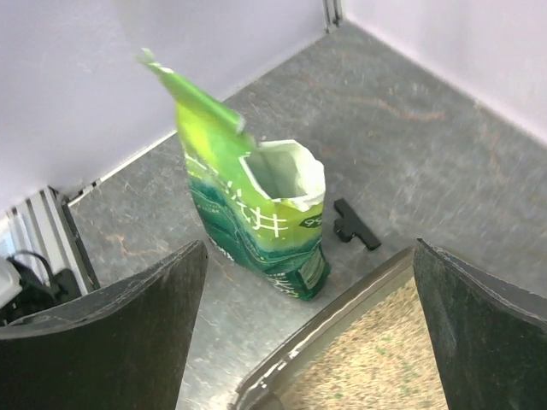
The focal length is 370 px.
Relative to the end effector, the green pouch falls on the left.
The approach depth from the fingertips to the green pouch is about 15.8 cm.
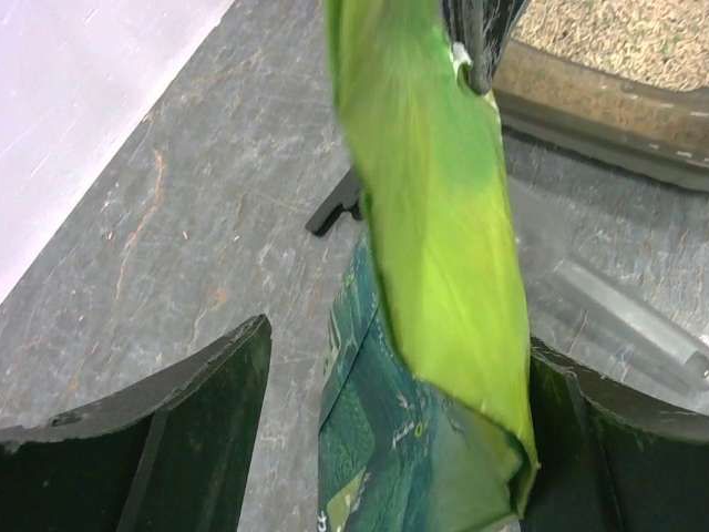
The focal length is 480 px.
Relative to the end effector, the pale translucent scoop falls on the right.
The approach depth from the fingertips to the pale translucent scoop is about 7.3 cm.
